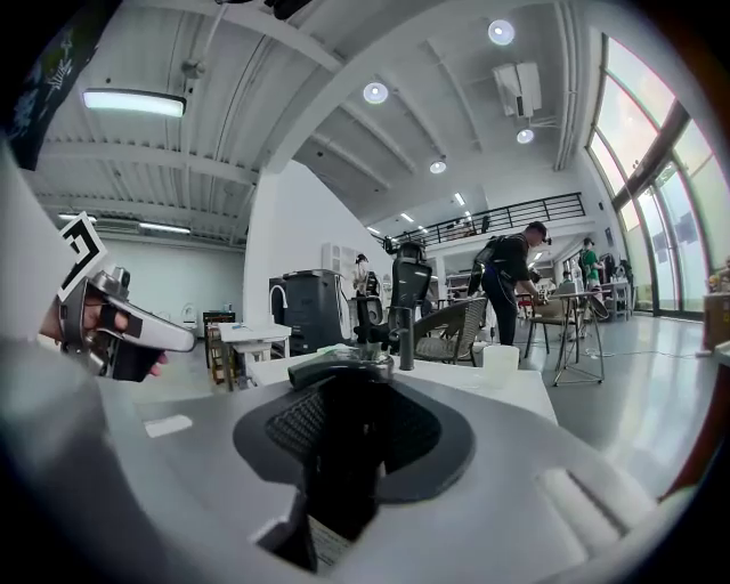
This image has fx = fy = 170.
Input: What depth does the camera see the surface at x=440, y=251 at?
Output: 5.52 metres.
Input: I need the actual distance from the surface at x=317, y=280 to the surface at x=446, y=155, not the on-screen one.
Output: 6.36 metres.
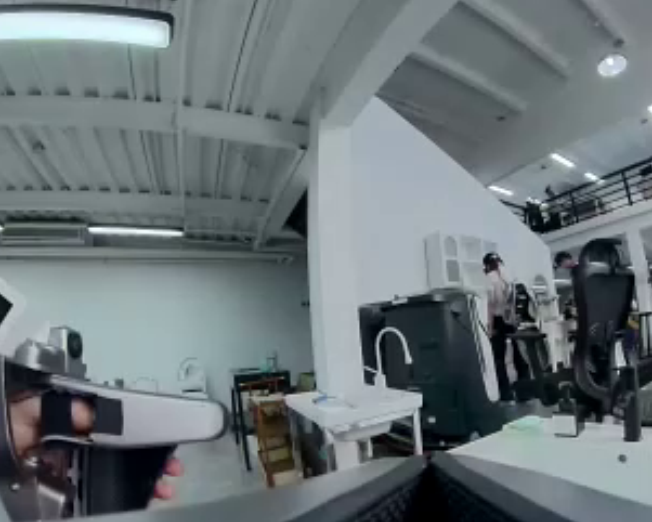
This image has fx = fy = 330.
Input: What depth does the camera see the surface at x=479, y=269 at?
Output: 3.43 metres.
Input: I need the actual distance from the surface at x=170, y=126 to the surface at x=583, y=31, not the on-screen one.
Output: 6.50 metres.
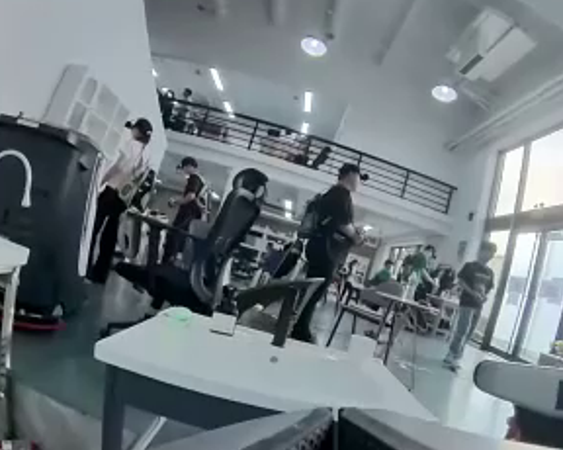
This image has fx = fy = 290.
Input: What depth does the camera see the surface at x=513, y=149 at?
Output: 5.03 metres.
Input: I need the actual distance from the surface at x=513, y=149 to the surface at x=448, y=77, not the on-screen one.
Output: 2.07 metres.
